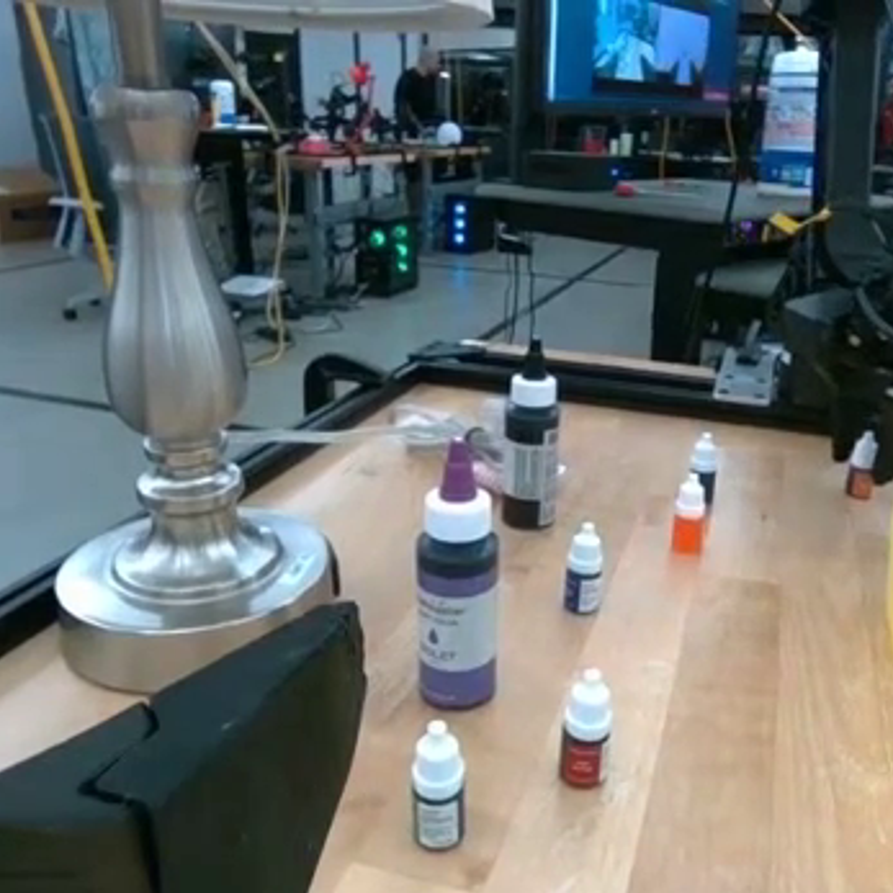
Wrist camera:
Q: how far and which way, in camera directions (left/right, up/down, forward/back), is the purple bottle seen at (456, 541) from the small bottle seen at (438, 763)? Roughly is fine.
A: 0 millimeters to the right / 71 millimeters up / 49 millimeters forward
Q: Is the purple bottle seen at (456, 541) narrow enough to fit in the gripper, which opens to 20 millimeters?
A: nope
